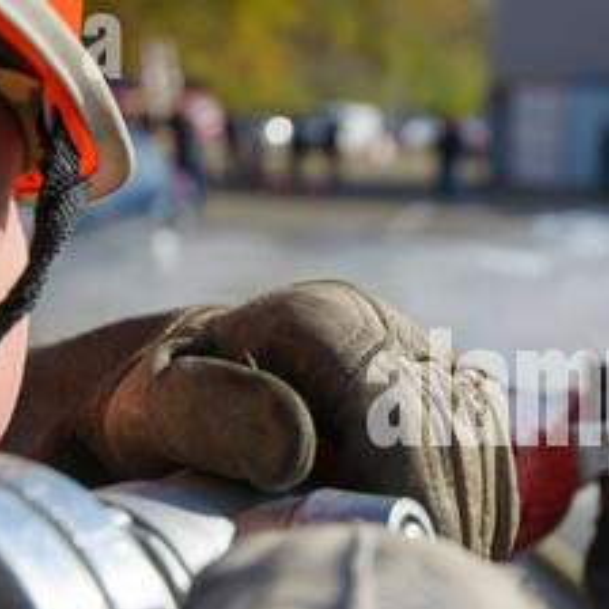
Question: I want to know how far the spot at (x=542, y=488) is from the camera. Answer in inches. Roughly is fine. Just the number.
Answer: 41

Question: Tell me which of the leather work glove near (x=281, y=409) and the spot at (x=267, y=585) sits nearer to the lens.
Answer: spot at (x=267, y=585)

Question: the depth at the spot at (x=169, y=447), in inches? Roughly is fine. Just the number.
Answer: 34

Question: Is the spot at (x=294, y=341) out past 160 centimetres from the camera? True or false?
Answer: false

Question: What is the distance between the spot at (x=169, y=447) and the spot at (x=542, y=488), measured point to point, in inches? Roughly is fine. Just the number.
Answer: 9

